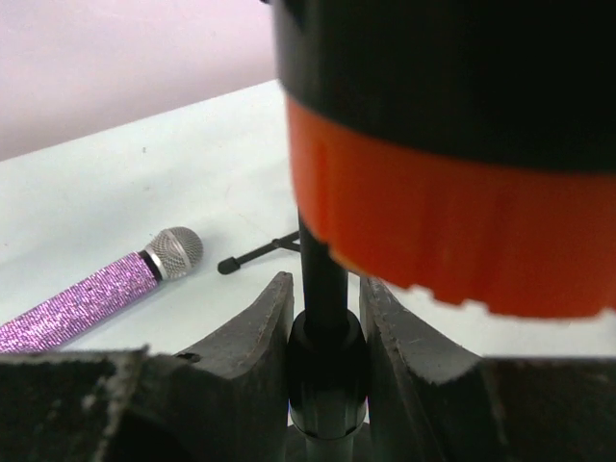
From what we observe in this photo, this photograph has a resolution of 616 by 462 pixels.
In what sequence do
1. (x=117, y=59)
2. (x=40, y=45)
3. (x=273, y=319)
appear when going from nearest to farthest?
(x=273, y=319), (x=40, y=45), (x=117, y=59)

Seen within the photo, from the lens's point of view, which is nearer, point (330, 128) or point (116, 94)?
point (330, 128)

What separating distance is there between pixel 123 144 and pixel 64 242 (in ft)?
0.65

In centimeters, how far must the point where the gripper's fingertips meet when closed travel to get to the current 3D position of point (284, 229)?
34.5

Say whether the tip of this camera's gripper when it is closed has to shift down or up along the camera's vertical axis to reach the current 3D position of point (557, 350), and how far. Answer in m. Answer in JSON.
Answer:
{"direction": "down", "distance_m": 0.096}

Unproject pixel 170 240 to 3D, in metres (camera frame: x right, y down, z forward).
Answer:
(-0.132, 0.009, 0.408)

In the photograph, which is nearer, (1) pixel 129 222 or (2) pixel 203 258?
(2) pixel 203 258

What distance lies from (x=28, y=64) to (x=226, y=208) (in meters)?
0.35

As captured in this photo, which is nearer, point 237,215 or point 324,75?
point 324,75

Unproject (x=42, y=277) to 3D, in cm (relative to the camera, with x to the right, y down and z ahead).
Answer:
(-26.9, 4.7, 43.1)

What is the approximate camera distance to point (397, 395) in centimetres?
6.5

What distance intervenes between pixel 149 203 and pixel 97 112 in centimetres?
26.2

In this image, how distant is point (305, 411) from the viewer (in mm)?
113

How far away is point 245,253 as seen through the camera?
0.43 meters

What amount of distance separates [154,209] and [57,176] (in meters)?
0.15

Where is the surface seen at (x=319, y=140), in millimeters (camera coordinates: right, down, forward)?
(2, -16, 75)

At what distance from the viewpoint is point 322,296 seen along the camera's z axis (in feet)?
0.33

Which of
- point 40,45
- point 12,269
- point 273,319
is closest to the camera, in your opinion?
point 273,319

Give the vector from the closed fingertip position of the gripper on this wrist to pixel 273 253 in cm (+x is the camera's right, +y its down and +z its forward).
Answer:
(-4.5, 0.7, 31.2)

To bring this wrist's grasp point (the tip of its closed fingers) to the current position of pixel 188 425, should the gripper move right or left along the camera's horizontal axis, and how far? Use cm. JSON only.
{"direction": "left", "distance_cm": 2.0}

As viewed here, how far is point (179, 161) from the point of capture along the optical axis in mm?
586

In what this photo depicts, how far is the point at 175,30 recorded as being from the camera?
0.68 metres

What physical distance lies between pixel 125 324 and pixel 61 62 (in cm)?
43.3

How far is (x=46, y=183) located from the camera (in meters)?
0.54

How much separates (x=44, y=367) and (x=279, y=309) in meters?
0.07

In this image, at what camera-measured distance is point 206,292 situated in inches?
16.59

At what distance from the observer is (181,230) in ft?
1.38
